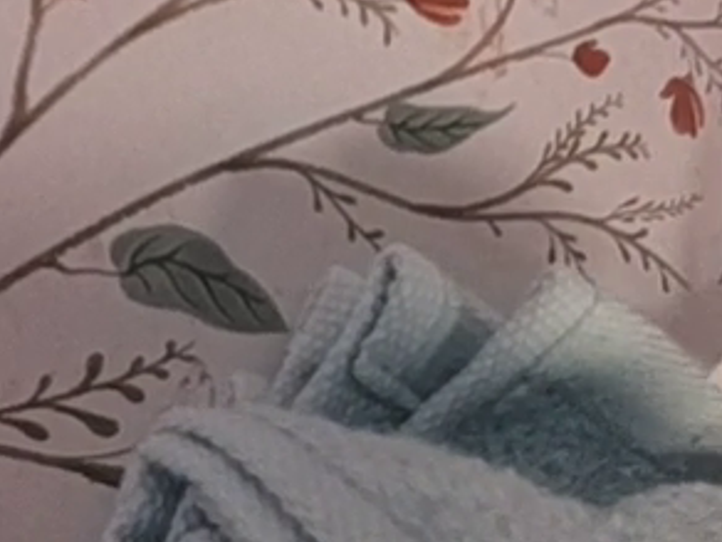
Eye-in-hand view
how far the point at column 72, row 377 from the point at column 604, row 184
Give it in mm. Reply in plain English.
Measured point to point, the point at column 72, row 377 and the point at column 604, row 184 are 87 millimetres apart.
How far does the point at column 663, row 77 lie from the point of view of this shot? Give it in mm. Reply in plain English.
From where the picture was taken, the point at column 663, row 77 is about 141 millimetres away.
camera to the point at column 456, row 362 distance pls
Give it in mm. Reply in plain English.
The range from the camera to the point at column 456, row 362 is 98 millimetres.
